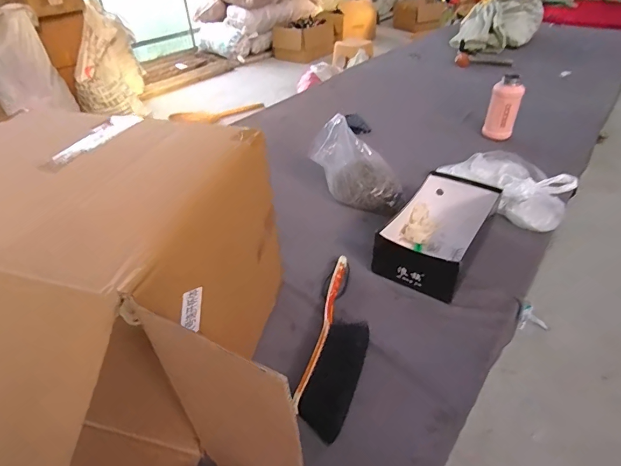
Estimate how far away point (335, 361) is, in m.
0.671
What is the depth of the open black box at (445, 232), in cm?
88.4
